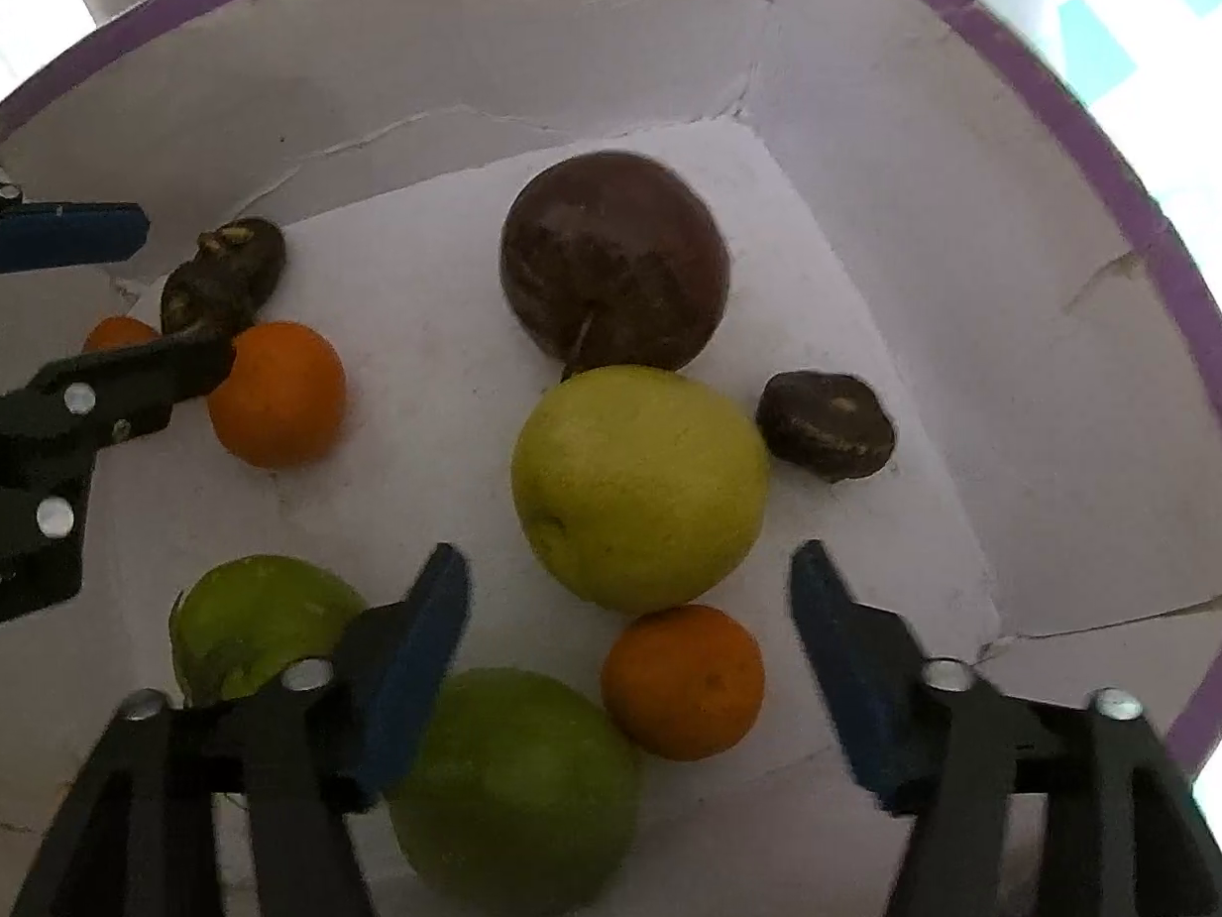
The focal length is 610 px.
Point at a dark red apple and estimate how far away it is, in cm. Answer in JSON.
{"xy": [613, 262], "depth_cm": 15.2}
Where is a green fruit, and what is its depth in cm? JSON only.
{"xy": [519, 790], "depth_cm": 10.6}
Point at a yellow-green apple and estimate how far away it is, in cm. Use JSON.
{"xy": [637, 485], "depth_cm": 13.2}
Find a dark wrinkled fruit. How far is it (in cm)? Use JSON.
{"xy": [826, 425], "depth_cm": 16.7}
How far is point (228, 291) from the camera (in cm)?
17.4
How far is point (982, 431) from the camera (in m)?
0.173
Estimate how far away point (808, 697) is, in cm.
16.5
